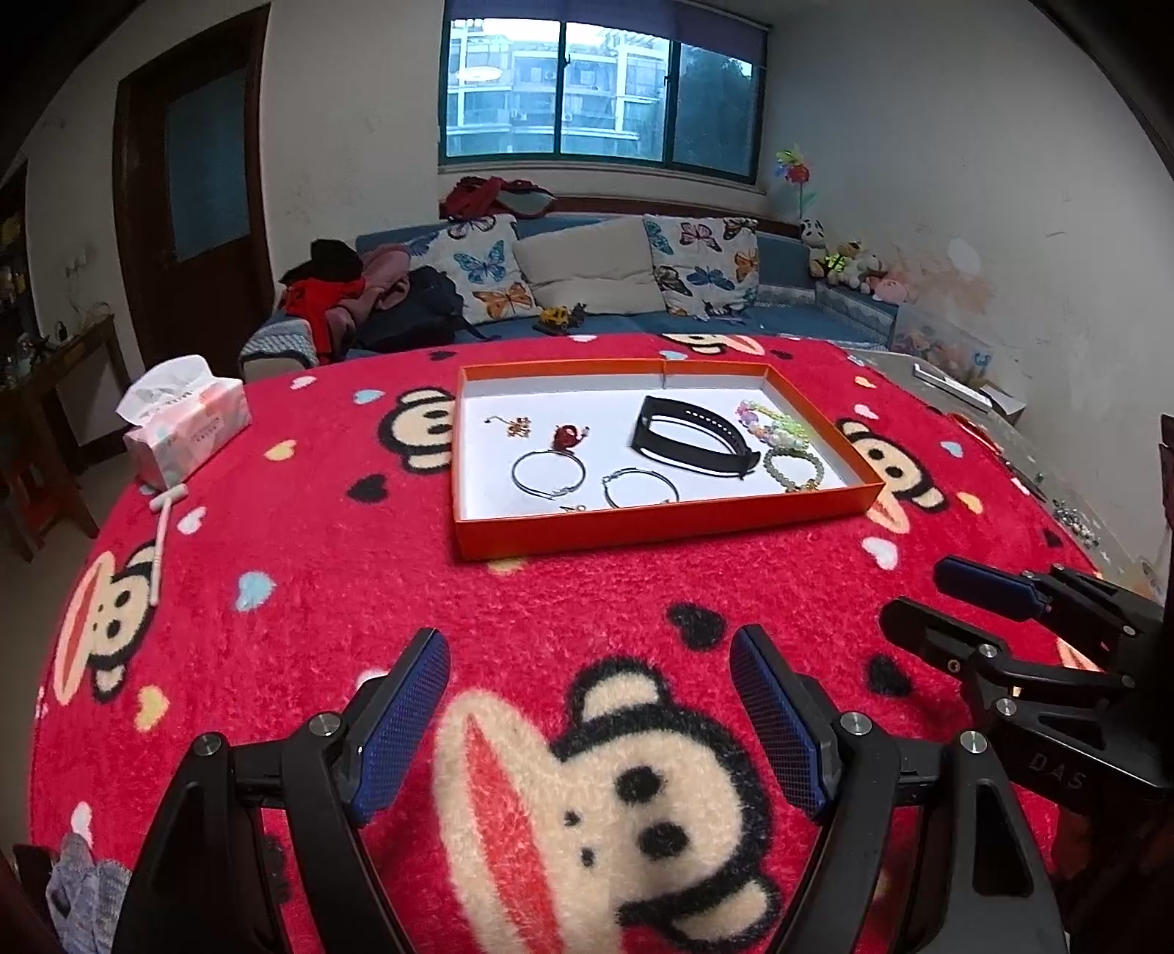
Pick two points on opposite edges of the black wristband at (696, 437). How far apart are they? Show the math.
Physical span ≈ 9.4 cm
Edge pixels: (638, 420), (759, 457)
Span in pixels = sqrt((759 - 638)^2 + (457 - 420)^2) = 127 px
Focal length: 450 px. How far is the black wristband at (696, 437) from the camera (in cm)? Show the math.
Depth = focal length * physical span / span in pixels = 450 * 9.4 / 127 = 33.3 cm
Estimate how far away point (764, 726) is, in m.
0.09
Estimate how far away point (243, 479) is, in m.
0.29
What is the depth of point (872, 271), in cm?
171.2
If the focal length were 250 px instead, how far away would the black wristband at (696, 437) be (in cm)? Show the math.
Depth = focal length * physical span / span in pixels = 250 * 9.4 / 127 = 18.5 cm
